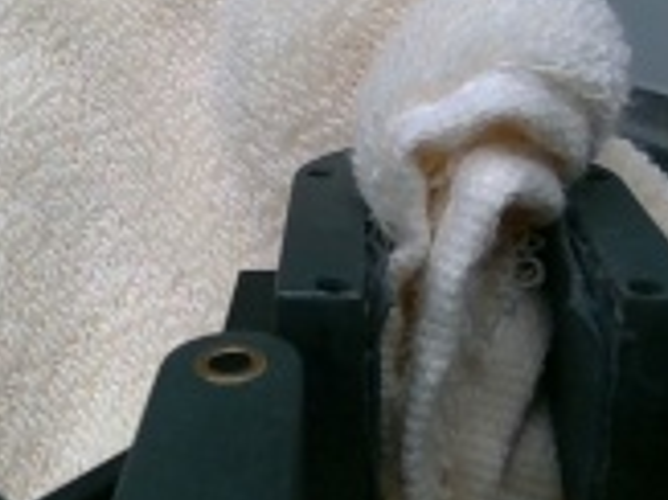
How far from the camera would you say pixel column 559, row 96 is?
1: 11.5 in 2: 21.1 in 3: 3.4 in 4: 6.3 in
Answer: 3
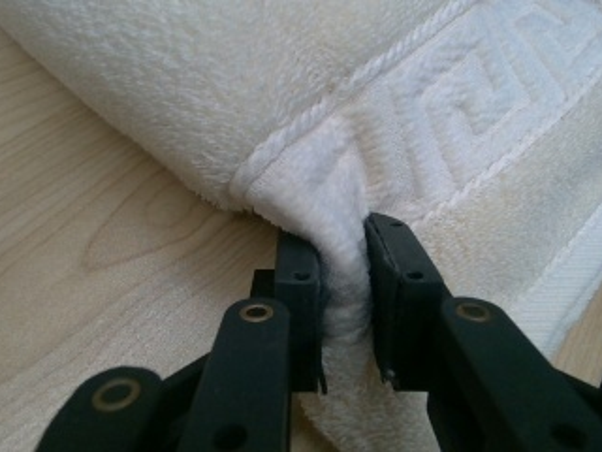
How far from the camera would you say pixel column 151, row 177 is?
1: 3.3 in 2: 1.6 in 3: 4.7 in 4: 2.3 in
Answer: 3
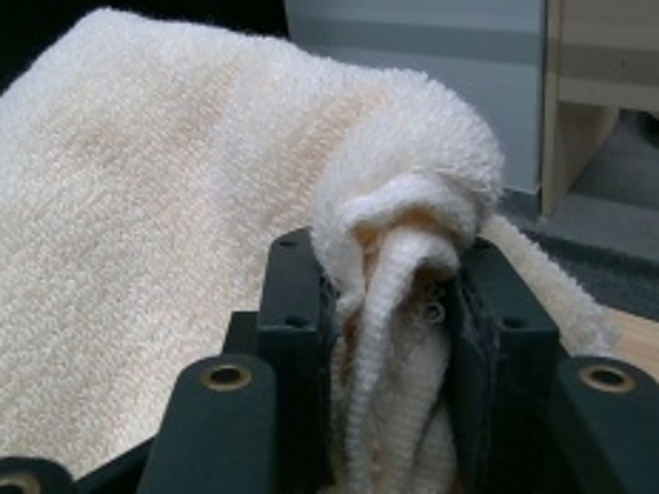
How far from the camera would you say pixel column 366, row 41 is?
1: 61.6 in 2: 220.9 in 3: 116.6 in 4: 418.3 in
Answer: 1
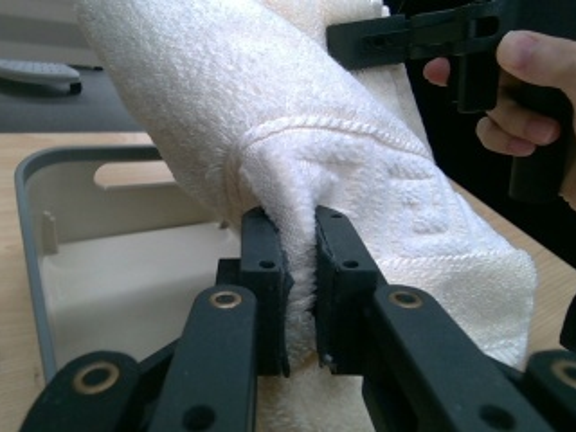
How far from the camera would you say pixel column 98, row 229 is?
1: 12.5 in 2: 6.6 in
Answer: 1
